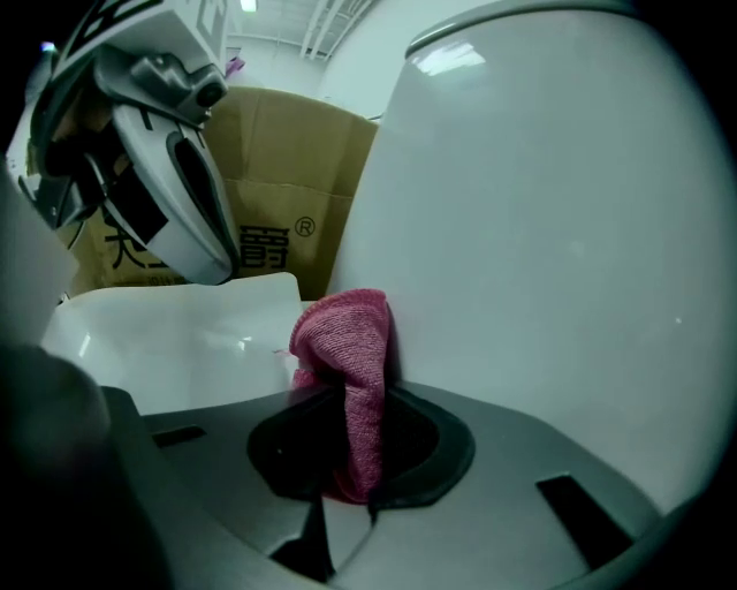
Operator: Find the depth of the pink cloth @ (347, 347). Use m.
Robot: Approximately 0.092 m.
Operator: How far back from the lens is the spot at (228, 235)? Use m.
Robot: Approximately 0.089 m.
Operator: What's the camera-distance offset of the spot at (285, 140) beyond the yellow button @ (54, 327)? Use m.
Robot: Not found.
